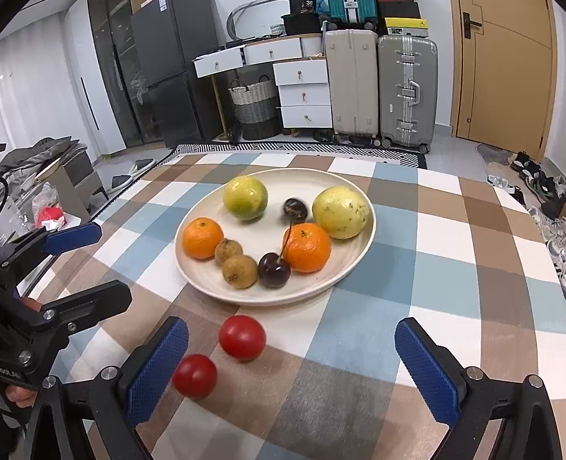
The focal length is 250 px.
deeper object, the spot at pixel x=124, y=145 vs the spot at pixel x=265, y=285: the spot at pixel x=124, y=145
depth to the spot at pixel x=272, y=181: 31.4 centimetres
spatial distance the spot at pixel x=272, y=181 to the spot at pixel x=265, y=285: 15.2 centimetres
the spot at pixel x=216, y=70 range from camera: 147.1 centimetres
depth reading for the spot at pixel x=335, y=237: 22.2 centimetres
